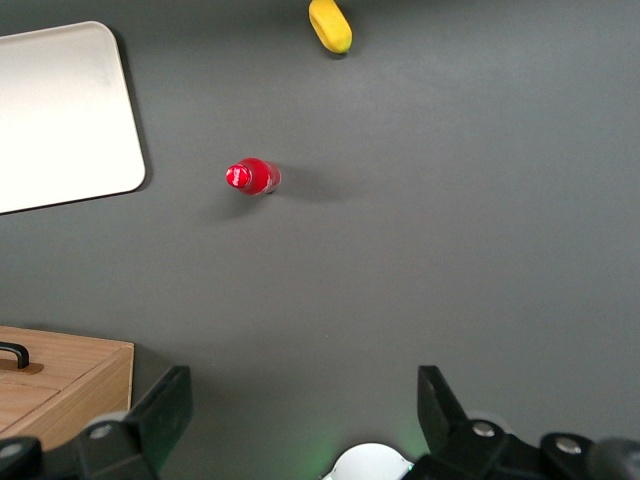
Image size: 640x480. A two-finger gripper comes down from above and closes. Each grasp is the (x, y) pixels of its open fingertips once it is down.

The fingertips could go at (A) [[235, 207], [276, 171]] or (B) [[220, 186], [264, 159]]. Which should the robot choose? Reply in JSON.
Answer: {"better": "B", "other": "slips"}

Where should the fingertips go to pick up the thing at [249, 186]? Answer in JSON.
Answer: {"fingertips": [[246, 201], [252, 157]]}

